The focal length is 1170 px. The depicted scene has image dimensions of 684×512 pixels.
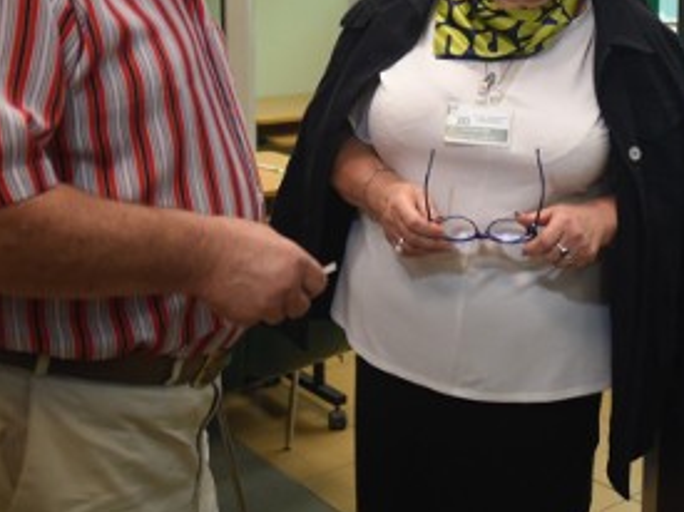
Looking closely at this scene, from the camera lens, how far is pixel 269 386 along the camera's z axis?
3.77m

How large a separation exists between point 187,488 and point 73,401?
20 centimetres

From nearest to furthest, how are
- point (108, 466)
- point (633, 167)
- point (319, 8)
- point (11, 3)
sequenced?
point (11, 3)
point (108, 466)
point (633, 167)
point (319, 8)

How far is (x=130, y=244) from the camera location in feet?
3.44

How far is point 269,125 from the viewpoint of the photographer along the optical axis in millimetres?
4339

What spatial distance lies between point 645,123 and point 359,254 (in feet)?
1.56

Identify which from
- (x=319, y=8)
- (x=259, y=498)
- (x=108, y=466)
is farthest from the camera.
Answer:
(x=319, y=8)

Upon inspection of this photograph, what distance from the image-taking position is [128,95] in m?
1.10

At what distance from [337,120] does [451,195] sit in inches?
8.5

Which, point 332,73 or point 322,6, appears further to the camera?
point 322,6

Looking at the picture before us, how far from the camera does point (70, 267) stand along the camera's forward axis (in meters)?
1.04

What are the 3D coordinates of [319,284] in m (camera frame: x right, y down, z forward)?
(-0.02, 0.03, 1.13)

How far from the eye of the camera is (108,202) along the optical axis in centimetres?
105

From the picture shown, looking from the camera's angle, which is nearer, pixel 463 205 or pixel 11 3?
pixel 11 3

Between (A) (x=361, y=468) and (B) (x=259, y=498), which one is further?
(B) (x=259, y=498)

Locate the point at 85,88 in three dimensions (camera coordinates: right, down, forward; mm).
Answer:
(-236, -155, 1076)

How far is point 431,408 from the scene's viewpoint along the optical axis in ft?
5.73

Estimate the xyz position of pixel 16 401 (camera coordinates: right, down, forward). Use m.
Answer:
(-0.33, 0.14, 1.20)

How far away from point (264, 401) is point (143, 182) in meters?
2.61

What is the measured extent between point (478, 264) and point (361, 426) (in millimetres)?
362

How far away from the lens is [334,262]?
1.86 m

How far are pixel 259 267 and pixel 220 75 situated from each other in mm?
268

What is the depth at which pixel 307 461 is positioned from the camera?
3.27 metres
